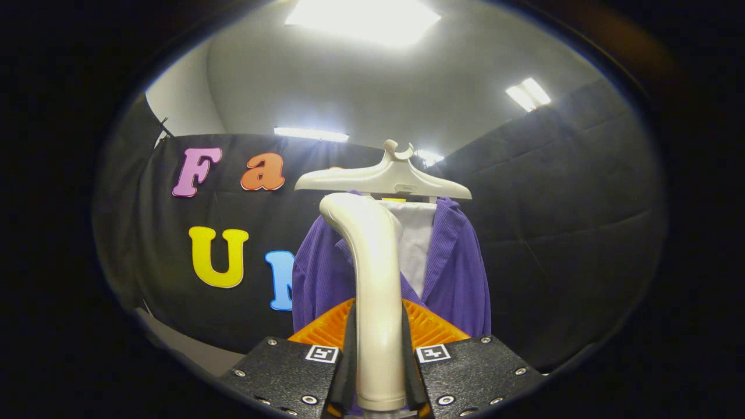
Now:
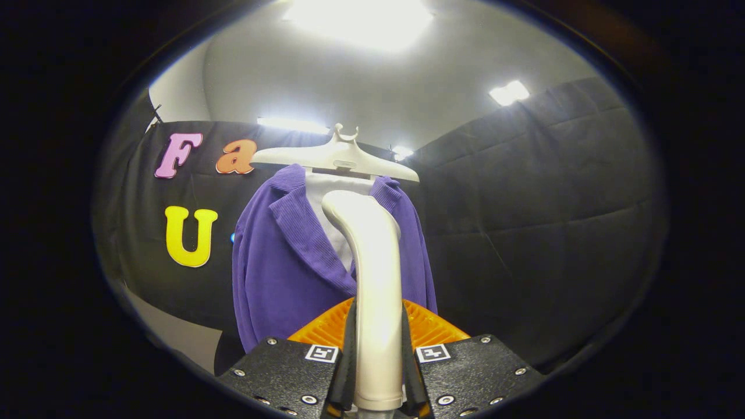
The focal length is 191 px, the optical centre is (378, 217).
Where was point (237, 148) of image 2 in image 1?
[262, 162]
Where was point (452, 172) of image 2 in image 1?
[487, 179]
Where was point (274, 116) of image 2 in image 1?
[291, 125]
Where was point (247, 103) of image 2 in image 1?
[263, 113]
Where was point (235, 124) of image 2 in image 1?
[256, 137]
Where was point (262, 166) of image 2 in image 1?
[312, 192]
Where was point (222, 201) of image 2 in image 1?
[251, 219]
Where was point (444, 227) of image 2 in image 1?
[484, 235]
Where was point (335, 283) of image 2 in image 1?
hidden
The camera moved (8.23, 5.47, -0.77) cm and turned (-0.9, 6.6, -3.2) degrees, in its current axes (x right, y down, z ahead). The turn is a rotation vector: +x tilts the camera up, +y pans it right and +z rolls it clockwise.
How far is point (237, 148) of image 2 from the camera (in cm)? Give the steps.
In image 1: (262, 162)
Lens distortion: too large to triangulate
Depth by eye: about 76.1 cm
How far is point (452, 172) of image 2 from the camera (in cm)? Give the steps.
In image 1: (487, 179)
Lens distortion: too large to triangulate
Depth by eye: about 84.2 cm
